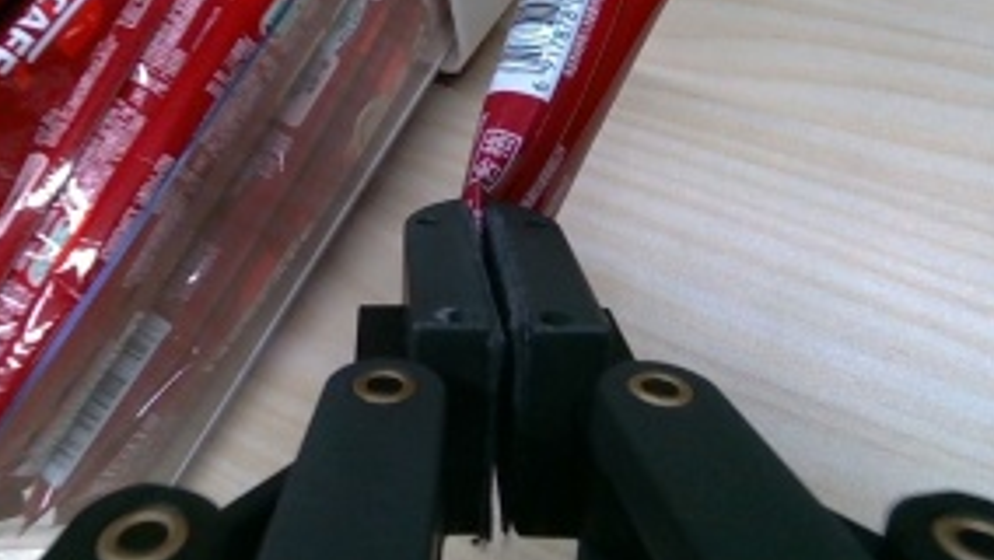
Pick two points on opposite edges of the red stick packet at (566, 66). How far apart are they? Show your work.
True span ≈ 1.9 cm
Edges: (506, 46), (619, 85)
Span in the image = √((619 - 506)² + (85 - 46)²) = 120 px
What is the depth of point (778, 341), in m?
0.16
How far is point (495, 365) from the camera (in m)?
0.08
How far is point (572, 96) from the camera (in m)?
0.11
